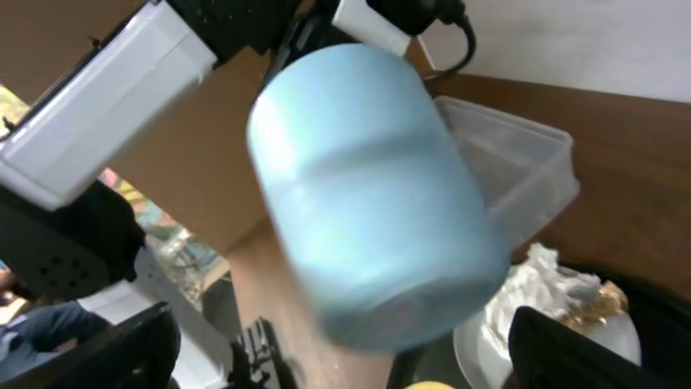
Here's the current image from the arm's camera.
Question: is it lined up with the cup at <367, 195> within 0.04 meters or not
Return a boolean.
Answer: True

